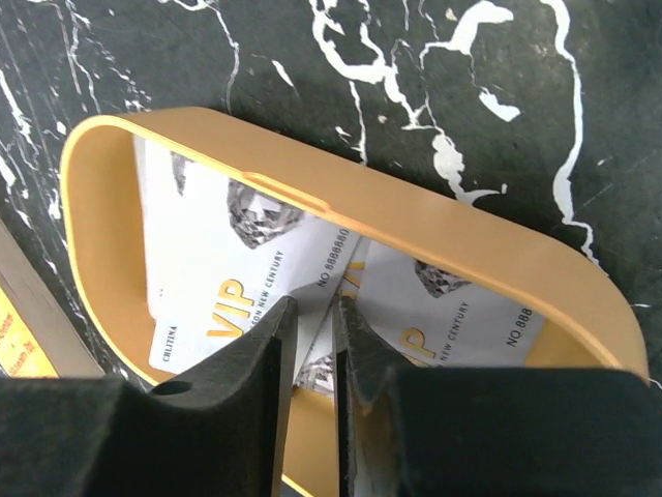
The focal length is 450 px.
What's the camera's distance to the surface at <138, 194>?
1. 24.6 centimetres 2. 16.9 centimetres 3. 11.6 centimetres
2
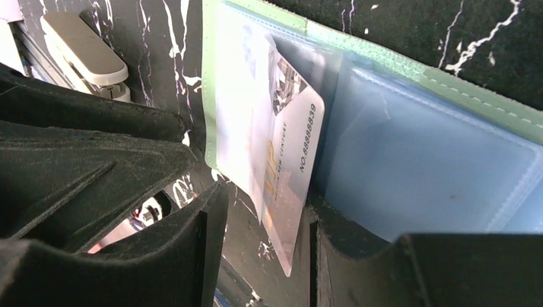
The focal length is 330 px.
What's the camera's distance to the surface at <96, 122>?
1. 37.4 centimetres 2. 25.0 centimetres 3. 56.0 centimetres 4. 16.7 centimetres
4
